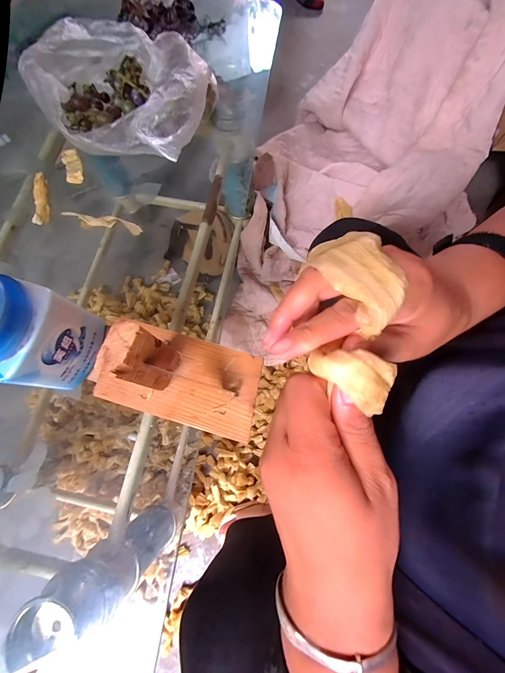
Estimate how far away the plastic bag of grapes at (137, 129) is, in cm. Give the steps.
Edge pixels: (23, 82), (216, 82)
True size: about 25.3 cm
Size in pixels = 216 - 23 = 193 px
Focal length: about 290 px
Distance = focal length * true size / size in pixels = 290 * 25.3 / 193 = 38.0 cm
